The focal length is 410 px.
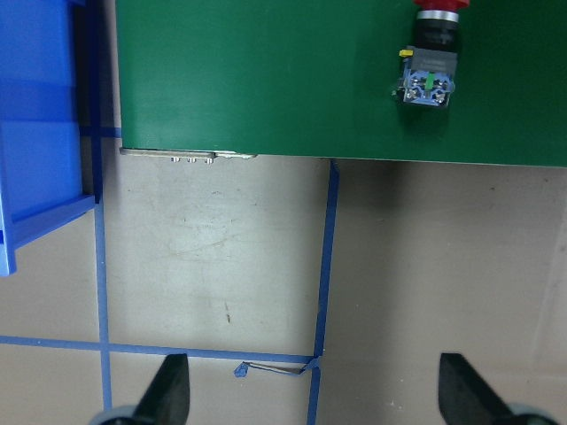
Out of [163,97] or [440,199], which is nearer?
[163,97]

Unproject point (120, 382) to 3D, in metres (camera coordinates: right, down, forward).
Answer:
(-0.189, 0.192, 0.470)

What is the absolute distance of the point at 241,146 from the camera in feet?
1.106

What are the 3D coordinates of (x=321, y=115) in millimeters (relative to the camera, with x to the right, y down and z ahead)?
(29, -80, 332)

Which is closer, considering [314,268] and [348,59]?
[348,59]

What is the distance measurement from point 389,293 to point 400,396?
12.8 cm

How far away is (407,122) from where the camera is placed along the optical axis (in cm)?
33.3

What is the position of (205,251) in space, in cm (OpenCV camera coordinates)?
(-8.4, 3.9, 43.3)

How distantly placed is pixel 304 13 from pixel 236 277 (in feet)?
0.863

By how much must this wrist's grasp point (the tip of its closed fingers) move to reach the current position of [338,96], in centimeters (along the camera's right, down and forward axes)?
(3.0, -15.2, 16.9)

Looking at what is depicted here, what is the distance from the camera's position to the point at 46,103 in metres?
0.343

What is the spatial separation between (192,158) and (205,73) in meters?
0.068

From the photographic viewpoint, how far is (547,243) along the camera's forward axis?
426 mm

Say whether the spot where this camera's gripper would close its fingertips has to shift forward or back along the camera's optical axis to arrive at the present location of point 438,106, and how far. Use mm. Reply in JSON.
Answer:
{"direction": "forward", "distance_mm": 145}

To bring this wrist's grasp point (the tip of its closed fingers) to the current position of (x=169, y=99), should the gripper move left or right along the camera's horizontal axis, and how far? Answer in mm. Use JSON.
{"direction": "left", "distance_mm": 106}

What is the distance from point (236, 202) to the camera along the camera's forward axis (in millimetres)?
421

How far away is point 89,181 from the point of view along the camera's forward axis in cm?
41.7

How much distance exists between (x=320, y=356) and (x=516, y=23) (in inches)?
14.41

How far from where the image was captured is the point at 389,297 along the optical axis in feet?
1.451

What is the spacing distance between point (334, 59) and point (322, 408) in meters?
0.378

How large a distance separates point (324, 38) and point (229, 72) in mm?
79

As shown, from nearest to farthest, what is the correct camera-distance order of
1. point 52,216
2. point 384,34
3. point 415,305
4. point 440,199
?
point 384,34, point 52,216, point 440,199, point 415,305

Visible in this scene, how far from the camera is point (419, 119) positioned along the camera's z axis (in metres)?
0.332

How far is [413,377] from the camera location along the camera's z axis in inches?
18.25

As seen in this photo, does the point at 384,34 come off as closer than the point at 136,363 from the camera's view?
Yes

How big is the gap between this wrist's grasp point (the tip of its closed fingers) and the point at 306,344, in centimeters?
30.9

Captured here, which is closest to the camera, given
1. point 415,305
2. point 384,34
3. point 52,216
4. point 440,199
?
point 384,34
